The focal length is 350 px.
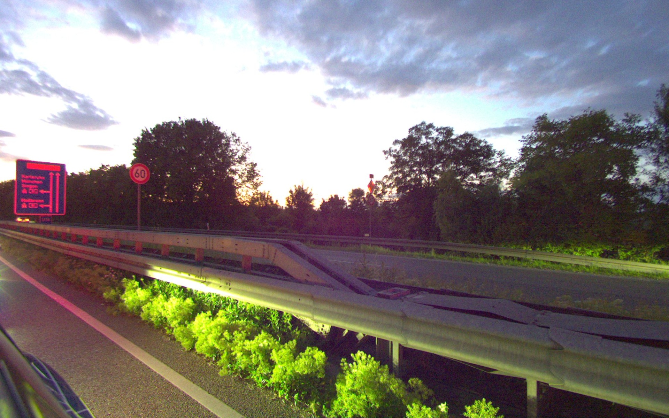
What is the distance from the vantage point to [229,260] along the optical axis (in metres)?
7.90

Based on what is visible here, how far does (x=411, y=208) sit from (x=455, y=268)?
21.1m

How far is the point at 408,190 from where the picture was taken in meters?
32.2

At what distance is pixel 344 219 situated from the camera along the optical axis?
1468 inches

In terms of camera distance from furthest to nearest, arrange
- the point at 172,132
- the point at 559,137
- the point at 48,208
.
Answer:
the point at 172,132 > the point at 48,208 > the point at 559,137

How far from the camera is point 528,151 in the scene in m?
16.5

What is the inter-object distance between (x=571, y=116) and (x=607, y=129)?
1871mm

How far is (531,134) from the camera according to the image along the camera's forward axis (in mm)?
17144

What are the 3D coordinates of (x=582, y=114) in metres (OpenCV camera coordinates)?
(9.54, -3.41, 13.11)

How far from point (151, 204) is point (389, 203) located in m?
32.5

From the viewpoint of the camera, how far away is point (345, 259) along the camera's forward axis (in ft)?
47.6

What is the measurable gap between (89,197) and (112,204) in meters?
12.3

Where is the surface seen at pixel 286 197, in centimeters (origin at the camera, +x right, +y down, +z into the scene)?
(-533, -123, 4310)

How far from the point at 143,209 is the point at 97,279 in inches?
1670

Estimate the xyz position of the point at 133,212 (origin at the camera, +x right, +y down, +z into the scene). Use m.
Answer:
(-25.76, 0.59, 45.79)

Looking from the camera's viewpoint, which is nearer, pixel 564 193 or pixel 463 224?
pixel 564 193

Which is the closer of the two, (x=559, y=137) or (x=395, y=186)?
(x=559, y=137)

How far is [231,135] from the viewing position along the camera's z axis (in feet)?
119

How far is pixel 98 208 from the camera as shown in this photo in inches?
2361

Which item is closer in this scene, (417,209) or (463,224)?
(463,224)

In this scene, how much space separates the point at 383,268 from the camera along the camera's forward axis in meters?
11.4

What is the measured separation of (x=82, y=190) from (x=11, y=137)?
45179mm

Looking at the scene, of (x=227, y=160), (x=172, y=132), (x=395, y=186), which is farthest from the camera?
(x=172, y=132)
